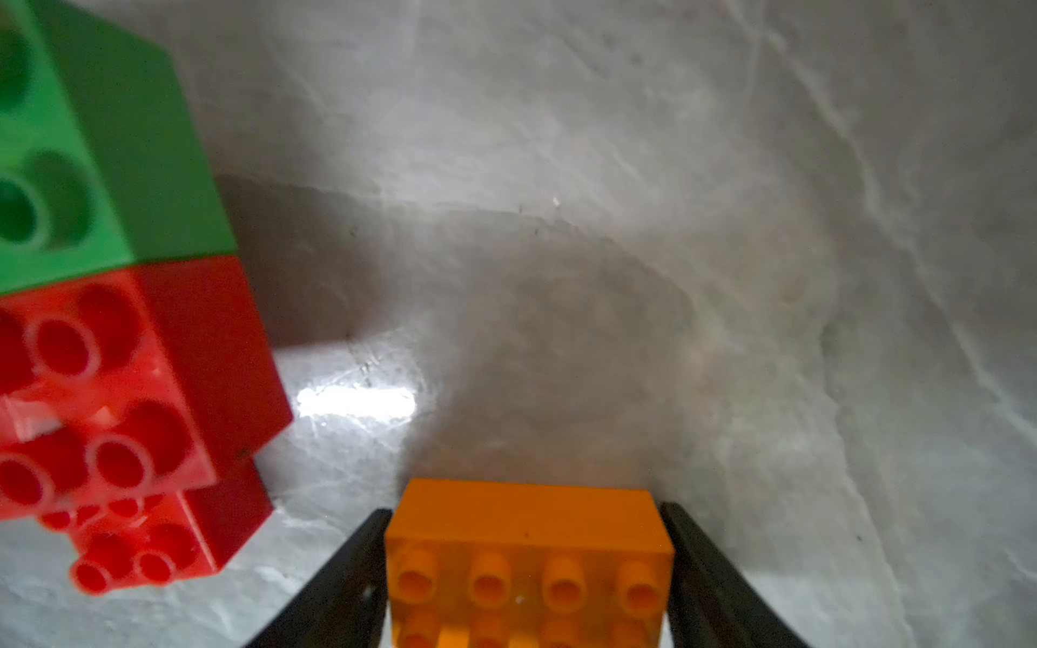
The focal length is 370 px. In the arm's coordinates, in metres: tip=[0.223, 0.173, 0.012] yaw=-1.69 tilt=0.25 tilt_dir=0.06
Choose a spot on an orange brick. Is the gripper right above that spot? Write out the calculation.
Orange brick: at (527, 539)
Spot straight below the gripper: (518, 530)
Error right in the picture ≈ 0.002 m
Error up in the picture ≈ 0.008 m (measured in the arm's xy plane; from this camera angle, the point appears below the landing spot)
Picture right, in the arm's axes = (cos(yaw), sin(yaw)) = (cos(-1.69), sin(-1.69)) = (-0.119, -0.993)
Picture up, in the arm's axes = (-sin(yaw), cos(yaw)) = (0.993, -0.119)
Move = error right · picture right + error up · picture up = 0.002 · (-0.119, -0.993) + 0.008 · (0.993, -0.119) = (0.008, -0.003) m
New position = tip + move = (0.223, 0.173) + (0.008, -0.003) = (0.231, 0.170) m
Length of the move = √(0.008² + (-0.003)²) = 0.009 m
Lined up (within 0.02 m)? 0.009 < 0.02, so yes
